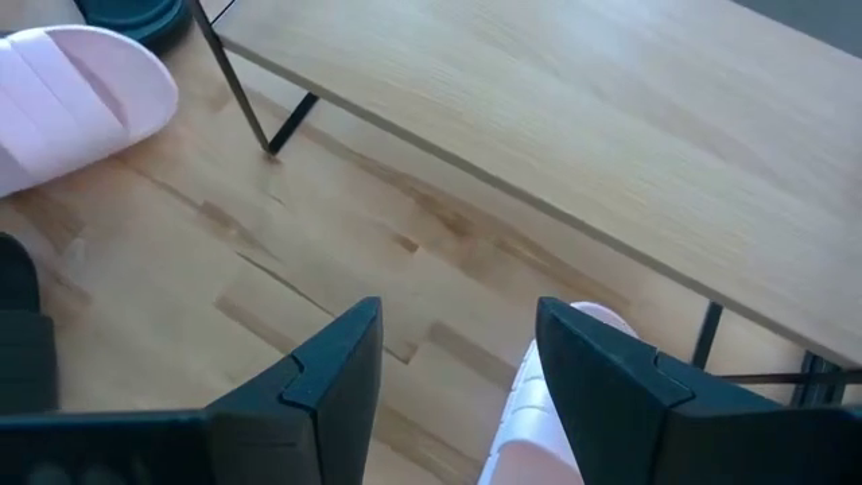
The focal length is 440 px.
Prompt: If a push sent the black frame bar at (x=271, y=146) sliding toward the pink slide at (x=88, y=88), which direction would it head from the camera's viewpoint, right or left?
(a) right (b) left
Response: b

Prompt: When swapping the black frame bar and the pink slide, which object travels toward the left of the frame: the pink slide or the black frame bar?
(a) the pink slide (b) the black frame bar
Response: b

